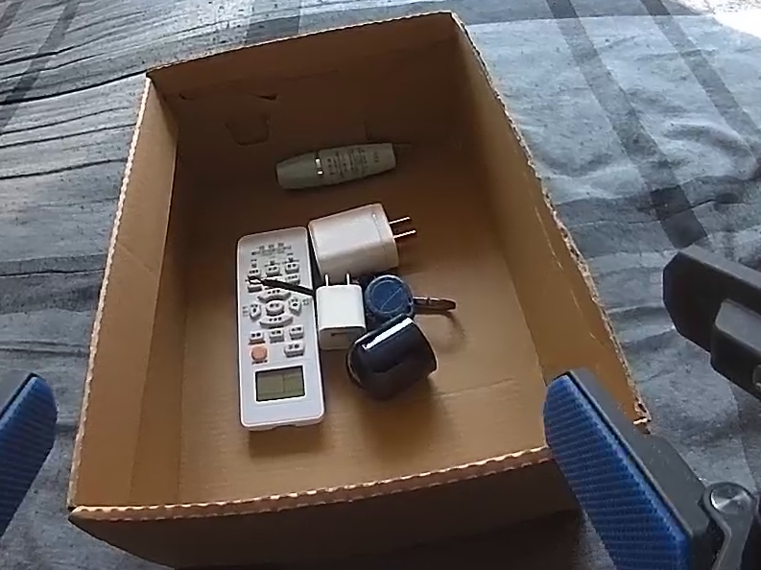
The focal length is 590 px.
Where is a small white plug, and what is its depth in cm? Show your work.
Location: (337, 313)
Edges: (337, 284), (343, 349)
Size in pixels = √((343 − 337)² + (349 − 284)²) = 65 px
Actual size ≈ 3.8 cm
Depth = focal length × actual size / size in pixels = 590 × 3.8 / 65 = 34.5 cm
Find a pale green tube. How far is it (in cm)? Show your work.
Location: (337, 166)
Edges: (276, 176), (395, 156)
Size in pixels = √((395 − 276)² + (176 − 156)²) = 121 px
Actual size ≈ 8.8 cm
Depth = focal length × actual size / size in pixels = 590 × 8.8 / 121 = 42.9 cm
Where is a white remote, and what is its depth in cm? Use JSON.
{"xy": [273, 328], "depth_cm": 34.5}
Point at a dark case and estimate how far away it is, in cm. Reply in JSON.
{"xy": [392, 356], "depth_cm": 30.0}
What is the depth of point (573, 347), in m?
0.247
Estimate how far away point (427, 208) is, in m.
0.406
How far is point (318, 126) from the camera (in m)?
0.432
